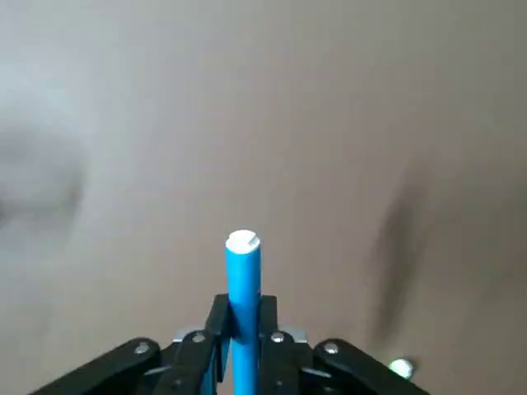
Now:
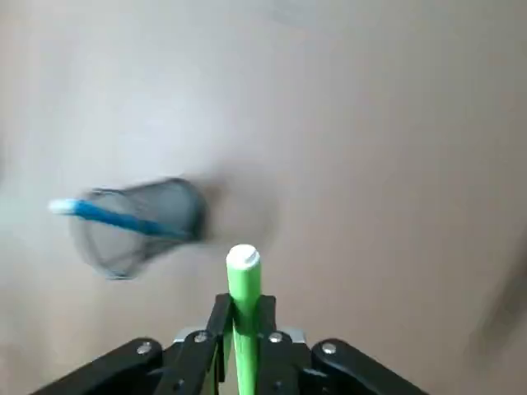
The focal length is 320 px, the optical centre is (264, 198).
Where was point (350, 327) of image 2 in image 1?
[181, 307]
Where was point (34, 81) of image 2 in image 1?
out of view
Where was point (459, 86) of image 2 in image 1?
[276, 32]
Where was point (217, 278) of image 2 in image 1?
[12, 270]
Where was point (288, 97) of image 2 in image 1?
[91, 29]
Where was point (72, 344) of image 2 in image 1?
out of view
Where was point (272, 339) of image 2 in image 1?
on the gripper
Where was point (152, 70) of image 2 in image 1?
out of view
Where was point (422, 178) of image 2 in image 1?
[246, 132]
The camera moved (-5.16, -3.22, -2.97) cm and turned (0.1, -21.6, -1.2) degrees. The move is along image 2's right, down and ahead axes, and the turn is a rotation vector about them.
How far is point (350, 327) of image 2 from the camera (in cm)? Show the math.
In image 1: (181, 307)
Lens distortion: small
With the camera's turn undone = (181, 307) rotated by (-0.1, 21.6, 1.2) degrees = (301, 304)
Parallax in x = 301 - 350 = -49 px
Pixels from centre = 301 - 264 = 37 px
Depth = (focal length * move right - pixels from centre * move ahead) / parallax = (320 * (-5.16) - 37 * (-2.97)) / (-49) = (-1651.2 - (-109.89)) / (-49) = -1541.31 / (-49) = 31.5 cm
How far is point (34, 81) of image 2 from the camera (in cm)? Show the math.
In image 1: out of view, so can't triangulate
Depth by eye ≈ 44.5 cm
